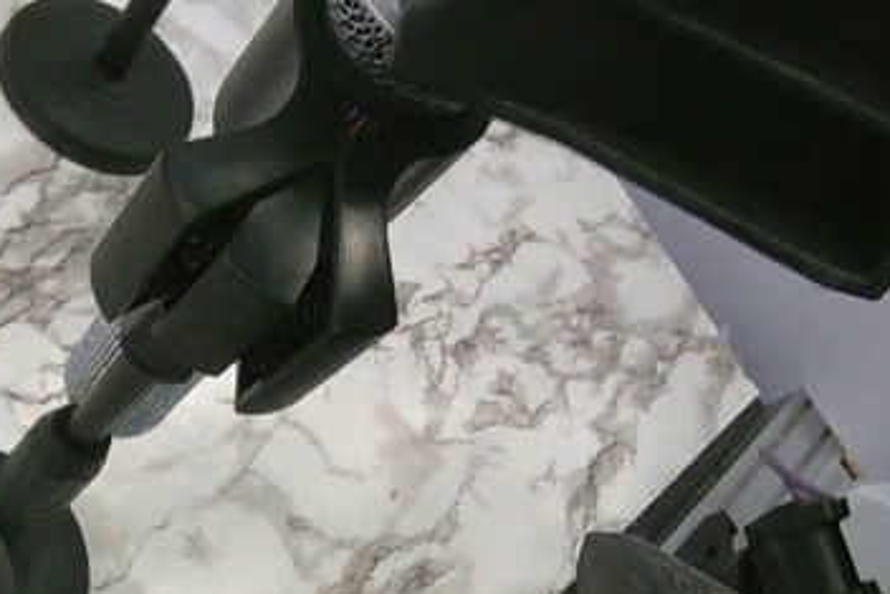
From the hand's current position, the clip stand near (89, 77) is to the left.
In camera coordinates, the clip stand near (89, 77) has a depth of 52.3 cm.
